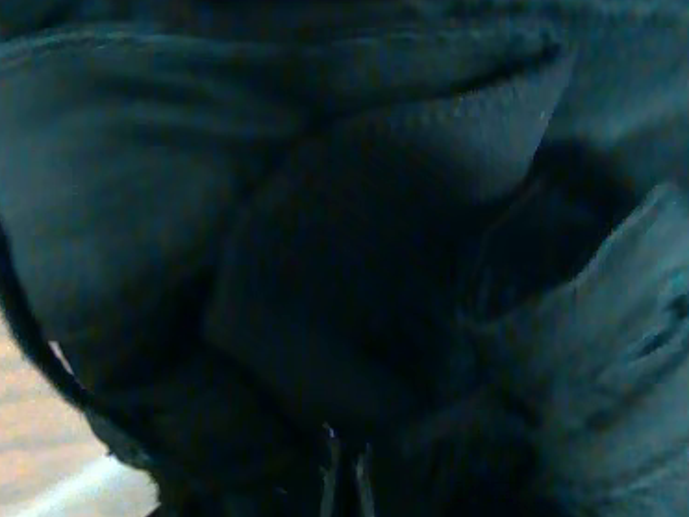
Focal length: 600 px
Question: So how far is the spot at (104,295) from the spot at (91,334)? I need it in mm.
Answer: 10

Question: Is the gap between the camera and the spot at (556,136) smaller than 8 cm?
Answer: no

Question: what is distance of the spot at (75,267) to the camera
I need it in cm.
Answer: 15.6

